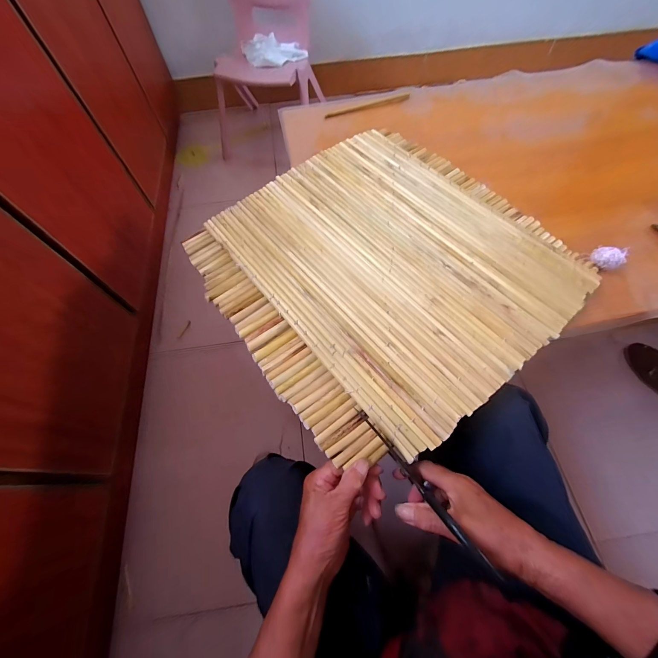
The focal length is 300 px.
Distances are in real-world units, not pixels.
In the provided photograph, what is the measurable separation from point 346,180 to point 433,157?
16.1 cm

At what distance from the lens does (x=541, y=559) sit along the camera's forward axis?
0.772ft

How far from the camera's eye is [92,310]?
0.60 meters

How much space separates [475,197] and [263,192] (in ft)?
1.11

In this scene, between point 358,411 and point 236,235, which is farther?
point 236,235

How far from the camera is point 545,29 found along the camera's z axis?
1501 mm

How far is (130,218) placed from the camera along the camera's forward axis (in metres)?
0.79

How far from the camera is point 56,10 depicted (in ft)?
2.08

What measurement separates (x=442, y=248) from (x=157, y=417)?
80.4 centimetres

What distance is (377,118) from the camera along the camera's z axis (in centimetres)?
60.5

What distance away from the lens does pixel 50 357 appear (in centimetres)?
51.9

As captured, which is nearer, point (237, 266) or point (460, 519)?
point (460, 519)

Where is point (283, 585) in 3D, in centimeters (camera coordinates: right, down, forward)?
(-4.2, 23.4, 27.7)

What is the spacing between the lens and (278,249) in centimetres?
44.9

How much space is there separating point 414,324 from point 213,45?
59.62 inches

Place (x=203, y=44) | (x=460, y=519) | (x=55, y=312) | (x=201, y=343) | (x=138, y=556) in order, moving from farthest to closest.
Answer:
1. (x=203, y=44)
2. (x=201, y=343)
3. (x=138, y=556)
4. (x=55, y=312)
5. (x=460, y=519)

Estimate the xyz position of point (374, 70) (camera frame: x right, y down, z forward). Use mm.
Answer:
(210, -1202, 1416)

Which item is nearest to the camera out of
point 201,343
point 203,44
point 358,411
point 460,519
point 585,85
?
point 460,519

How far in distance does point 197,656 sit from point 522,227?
102.1cm

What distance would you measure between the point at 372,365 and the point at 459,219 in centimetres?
27.3

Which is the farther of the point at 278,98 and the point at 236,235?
the point at 278,98

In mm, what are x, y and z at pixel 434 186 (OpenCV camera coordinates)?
(169, -230, 490)

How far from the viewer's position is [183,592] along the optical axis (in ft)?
2.20
